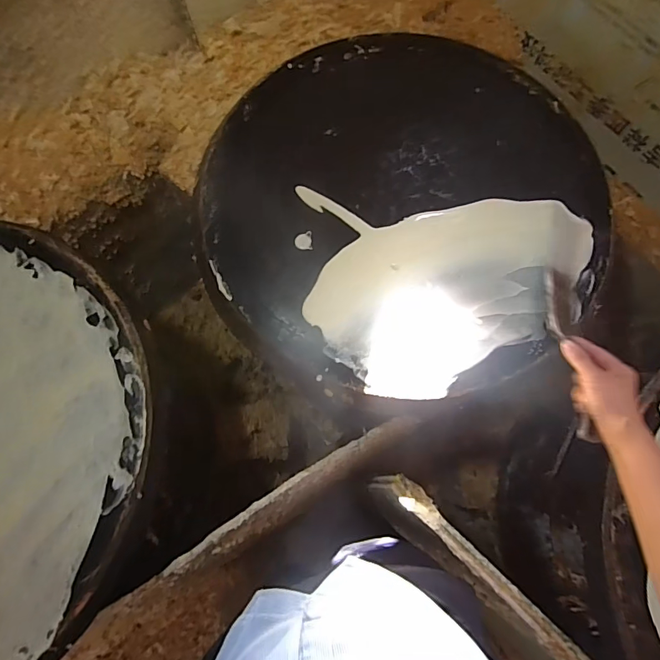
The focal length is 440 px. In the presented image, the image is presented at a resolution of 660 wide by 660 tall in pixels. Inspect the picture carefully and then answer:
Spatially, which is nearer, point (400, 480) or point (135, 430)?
point (135, 430)

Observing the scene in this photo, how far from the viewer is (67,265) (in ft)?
2.124

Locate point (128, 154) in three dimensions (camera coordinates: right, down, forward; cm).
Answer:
(-37.9, -33.7, 83.1)

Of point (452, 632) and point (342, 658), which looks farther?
point (452, 632)

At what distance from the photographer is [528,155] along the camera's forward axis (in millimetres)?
668

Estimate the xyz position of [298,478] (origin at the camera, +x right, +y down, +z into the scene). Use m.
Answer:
(-0.044, 0.214, 0.665)

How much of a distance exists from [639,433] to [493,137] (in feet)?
1.543

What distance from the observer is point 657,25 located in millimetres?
704

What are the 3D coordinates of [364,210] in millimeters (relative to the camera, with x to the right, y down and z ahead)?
(54, -180, 643)

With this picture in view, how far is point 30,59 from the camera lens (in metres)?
0.751

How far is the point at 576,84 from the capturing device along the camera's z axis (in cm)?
89.1

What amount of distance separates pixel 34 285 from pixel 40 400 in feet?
0.535

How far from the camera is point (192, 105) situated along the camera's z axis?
80.8cm

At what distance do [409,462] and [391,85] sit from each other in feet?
3.216

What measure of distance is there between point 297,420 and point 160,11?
101.7 centimetres

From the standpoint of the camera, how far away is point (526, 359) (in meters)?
0.594

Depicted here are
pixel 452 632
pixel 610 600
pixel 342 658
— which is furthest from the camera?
pixel 610 600

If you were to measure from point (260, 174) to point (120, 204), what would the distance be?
380mm

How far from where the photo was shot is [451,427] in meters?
1.287

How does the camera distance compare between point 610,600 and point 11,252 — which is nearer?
point 610,600

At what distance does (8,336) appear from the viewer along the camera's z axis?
2.003ft

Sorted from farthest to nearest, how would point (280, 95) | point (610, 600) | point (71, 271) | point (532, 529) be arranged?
point (532, 529), point (280, 95), point (71, 271), point (610, 600)

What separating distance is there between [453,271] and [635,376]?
24.5 cm
